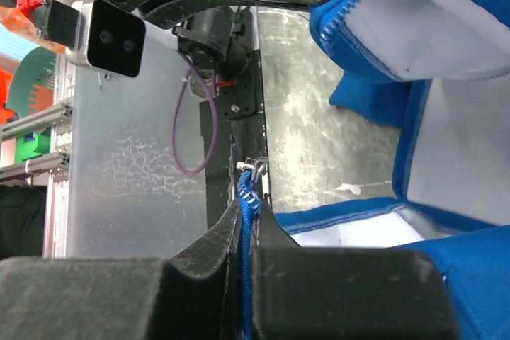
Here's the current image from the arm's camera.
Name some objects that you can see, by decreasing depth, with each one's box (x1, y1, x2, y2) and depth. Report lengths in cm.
- green plastic basket: [6, 47, 56, 118], 116.9 cm
- green plastic block: [14, 133, 50, 164], 79.0 cm

